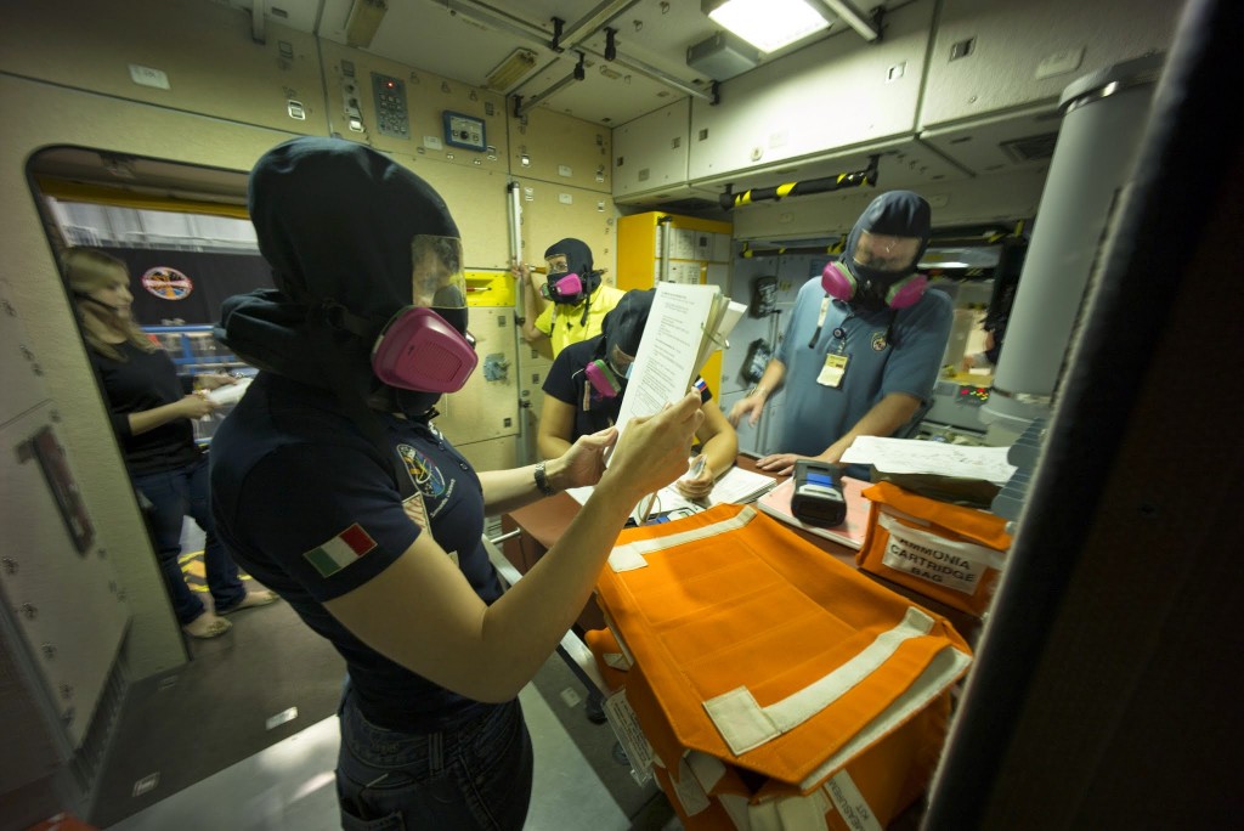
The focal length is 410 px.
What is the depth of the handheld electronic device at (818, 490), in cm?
120.0
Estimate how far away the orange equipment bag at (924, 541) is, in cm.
86.2
